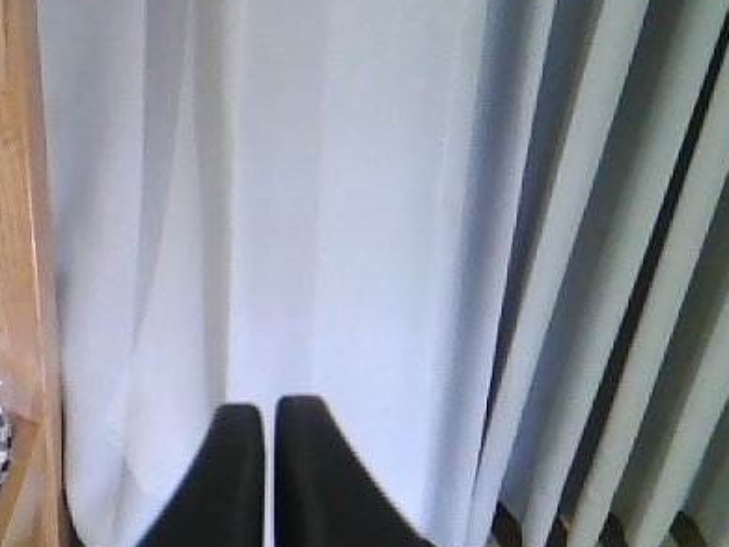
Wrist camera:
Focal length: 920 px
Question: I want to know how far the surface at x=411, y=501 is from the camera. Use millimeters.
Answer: 1041 mm

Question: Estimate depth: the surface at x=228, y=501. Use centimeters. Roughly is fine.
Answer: 9 cm

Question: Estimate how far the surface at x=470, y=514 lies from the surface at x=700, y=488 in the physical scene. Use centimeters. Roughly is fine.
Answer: 34 cm

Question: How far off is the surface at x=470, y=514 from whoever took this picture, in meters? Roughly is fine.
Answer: 1.26 m

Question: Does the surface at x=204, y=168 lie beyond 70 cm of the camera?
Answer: Yes

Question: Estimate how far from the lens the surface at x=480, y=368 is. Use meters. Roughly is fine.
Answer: 1.13 m

